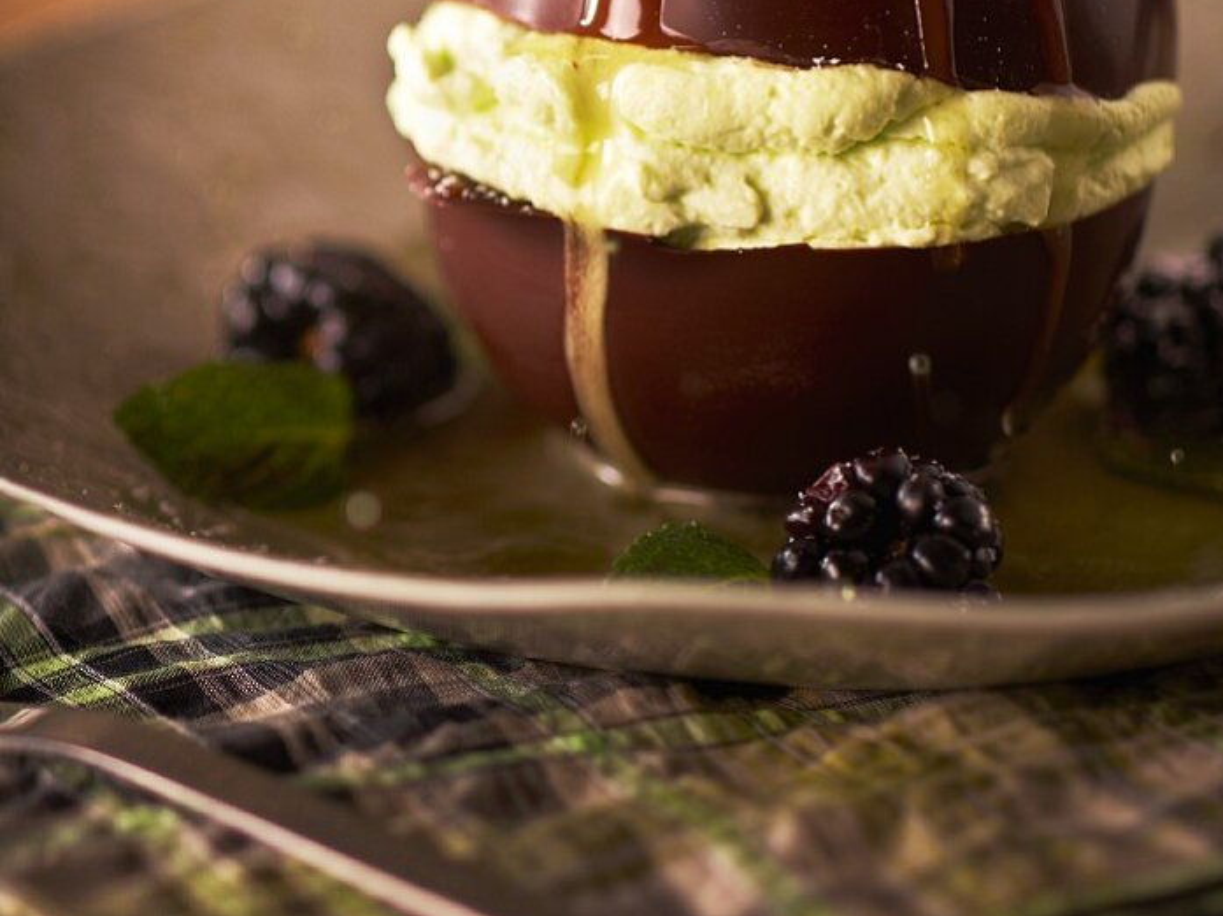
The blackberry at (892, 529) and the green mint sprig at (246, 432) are 7.7 centimeters apart.
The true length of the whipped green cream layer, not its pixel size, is 7.6 centimeters.
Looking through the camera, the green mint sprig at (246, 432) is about 37.3 centimeters away.
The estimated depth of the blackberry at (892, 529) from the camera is 33.5 centimeters.
